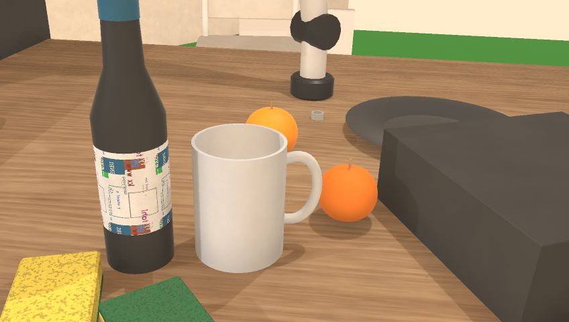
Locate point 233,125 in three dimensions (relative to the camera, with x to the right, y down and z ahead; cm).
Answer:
(-4.8, -3.3, 50.0)

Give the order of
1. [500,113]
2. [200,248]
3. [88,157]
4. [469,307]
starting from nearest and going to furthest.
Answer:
[469,307] < [200,248] < [88,157] < [500,113]

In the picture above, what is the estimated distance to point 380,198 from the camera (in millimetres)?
600

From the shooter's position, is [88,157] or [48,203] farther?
[88,157]

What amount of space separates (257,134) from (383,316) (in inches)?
7.73

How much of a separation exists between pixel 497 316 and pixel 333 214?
0.179 meters

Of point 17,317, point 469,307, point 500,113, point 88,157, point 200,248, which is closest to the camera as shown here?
point 17,317

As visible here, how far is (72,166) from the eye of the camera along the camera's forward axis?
655 mm

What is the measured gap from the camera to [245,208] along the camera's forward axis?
0.448m

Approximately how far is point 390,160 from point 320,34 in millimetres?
365

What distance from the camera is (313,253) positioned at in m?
0.506

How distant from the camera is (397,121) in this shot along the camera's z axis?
826mm

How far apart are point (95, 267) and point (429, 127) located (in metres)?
0.367

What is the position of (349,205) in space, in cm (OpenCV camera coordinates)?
(6.4, 4.4, 52.8)

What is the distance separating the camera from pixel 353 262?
19.49 inches

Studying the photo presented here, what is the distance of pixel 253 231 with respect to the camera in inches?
18.08

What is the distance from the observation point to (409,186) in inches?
21.22

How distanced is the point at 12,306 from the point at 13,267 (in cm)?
9.7

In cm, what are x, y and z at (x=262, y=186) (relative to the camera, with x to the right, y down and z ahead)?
(-1.8, 2.1, 44.5)

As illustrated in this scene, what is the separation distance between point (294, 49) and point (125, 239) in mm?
1759

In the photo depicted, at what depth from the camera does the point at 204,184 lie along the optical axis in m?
0.448

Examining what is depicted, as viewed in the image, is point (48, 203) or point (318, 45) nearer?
point (48, 203)

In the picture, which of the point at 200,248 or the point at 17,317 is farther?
the point at 200,248
